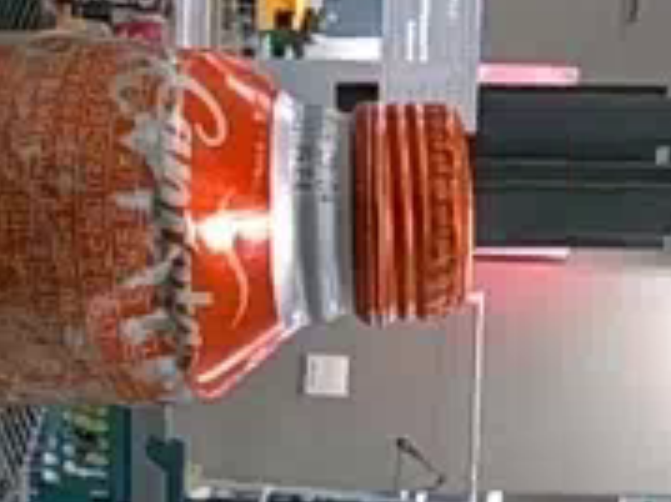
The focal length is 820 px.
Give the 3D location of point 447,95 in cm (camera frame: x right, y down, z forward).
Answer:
(22.1, -30.7, 158.7)

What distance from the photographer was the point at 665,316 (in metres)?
2.381

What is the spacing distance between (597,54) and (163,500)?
450.0cm

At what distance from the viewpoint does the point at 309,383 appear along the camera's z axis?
240.3cm

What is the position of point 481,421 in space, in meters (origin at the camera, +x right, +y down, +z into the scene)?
(0.433, 0.504, 2.422)

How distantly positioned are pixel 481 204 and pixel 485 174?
0.079 m

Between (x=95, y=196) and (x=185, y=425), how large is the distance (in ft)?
7.804

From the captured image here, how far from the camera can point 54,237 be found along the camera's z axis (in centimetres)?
13.0

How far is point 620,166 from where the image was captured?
5.115ft

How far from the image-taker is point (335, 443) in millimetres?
2422

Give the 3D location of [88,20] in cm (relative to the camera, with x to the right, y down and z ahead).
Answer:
(-46.3, -43.3, 150.8)

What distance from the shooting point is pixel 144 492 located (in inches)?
24.69

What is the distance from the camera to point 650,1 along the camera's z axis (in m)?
3.917

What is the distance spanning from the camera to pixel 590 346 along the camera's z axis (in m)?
2.390

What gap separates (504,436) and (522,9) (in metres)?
4.710

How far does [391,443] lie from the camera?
2423 mm
